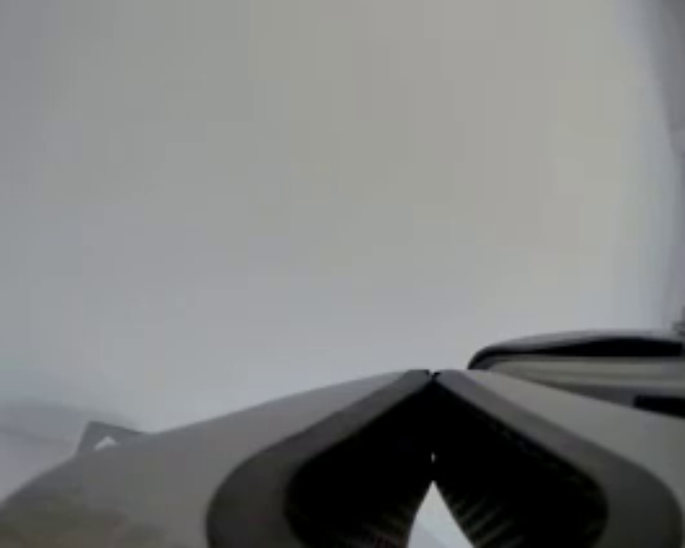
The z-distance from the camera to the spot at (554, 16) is 85.4 cm.
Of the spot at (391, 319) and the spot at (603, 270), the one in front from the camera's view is the spot at (391, 319).
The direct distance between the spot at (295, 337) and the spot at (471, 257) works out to 43.9 cm.
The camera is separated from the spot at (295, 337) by 74.2 cm.
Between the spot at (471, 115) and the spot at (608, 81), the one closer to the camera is the spot at (471, 115).
